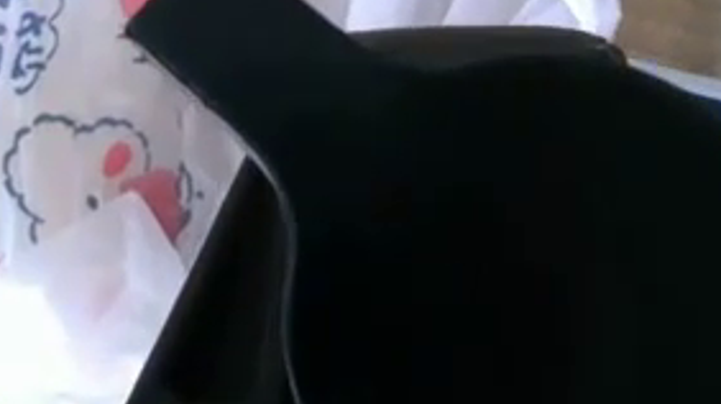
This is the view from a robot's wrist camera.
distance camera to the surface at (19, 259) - 38.7 cm
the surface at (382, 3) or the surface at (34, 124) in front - the surface at (382, 3)
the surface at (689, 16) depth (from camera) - 22.2 cm
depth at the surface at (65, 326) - 35.6 cm
